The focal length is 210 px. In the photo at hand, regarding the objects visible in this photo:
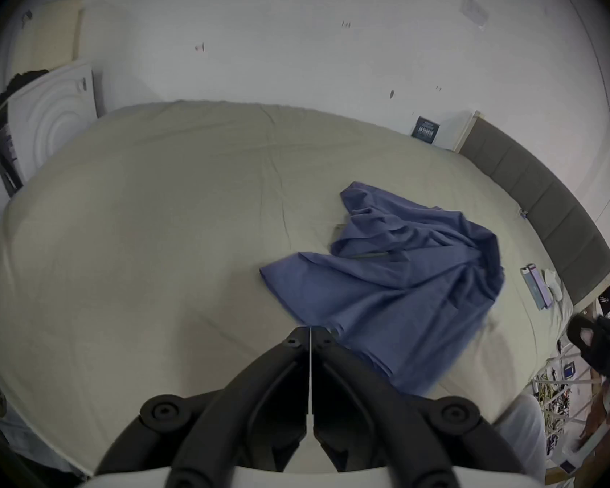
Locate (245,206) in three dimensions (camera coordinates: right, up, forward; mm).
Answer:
(-84, 53, 281)

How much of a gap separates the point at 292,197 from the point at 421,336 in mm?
261

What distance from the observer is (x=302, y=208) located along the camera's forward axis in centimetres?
30.3

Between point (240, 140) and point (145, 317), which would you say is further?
point (240, 140)

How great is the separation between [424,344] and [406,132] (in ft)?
3.943

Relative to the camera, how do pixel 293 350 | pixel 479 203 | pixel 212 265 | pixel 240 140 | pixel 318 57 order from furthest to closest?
1. pixel 318 57
2. pixel 479 203
3. pixel 240 140
4. pixel 212 265
5. pixel 293 350

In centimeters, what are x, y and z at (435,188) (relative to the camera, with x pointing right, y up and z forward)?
(36.1, 15.2, 48.3)

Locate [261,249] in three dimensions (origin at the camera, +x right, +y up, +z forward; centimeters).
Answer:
(-5.2, -0.7, 24.3)

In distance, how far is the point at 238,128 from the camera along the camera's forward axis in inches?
17.50

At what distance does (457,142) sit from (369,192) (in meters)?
1.267

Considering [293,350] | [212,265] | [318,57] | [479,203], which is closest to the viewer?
[293,350]

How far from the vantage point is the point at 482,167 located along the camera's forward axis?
0.824 m

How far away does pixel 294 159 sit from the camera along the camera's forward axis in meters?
0.392

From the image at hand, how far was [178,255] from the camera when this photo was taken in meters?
0.211

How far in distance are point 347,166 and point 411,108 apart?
88.2cm

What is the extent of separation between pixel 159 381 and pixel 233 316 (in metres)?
0.101

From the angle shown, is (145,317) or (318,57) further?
(318,57)

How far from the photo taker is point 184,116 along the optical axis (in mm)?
461

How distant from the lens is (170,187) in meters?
0.272

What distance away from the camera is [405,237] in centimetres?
26.9

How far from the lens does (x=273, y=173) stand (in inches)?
13.63

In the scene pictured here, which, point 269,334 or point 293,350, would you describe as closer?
point 293,350

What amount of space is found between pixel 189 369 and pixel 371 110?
1.194 meters
